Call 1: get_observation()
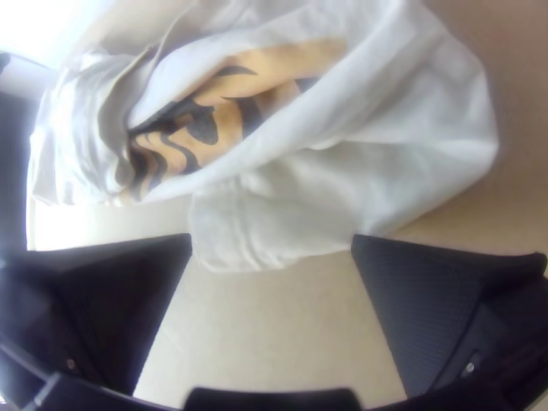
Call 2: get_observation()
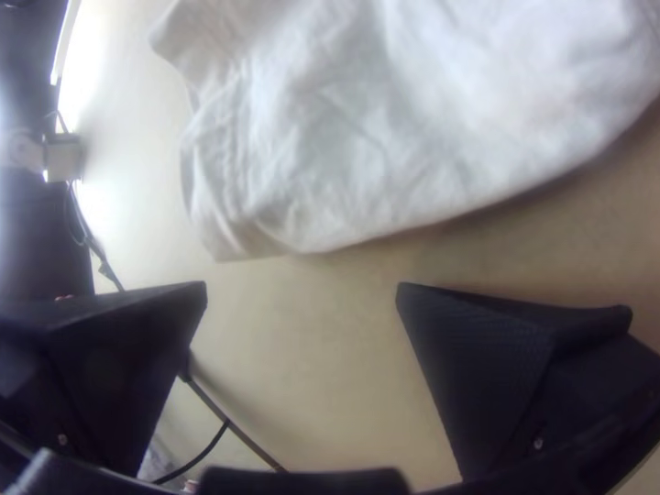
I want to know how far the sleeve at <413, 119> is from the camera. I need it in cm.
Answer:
10.0 cm
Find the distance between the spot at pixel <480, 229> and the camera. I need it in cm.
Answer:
10.6 cm
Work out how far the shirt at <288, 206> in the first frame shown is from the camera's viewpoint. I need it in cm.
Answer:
13.3 cm
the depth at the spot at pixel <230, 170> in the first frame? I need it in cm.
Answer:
13.8 cm
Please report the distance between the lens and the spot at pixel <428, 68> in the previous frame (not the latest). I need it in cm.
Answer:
9.6 cm
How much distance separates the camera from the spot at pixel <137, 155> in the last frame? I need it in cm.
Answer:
22.7 cm
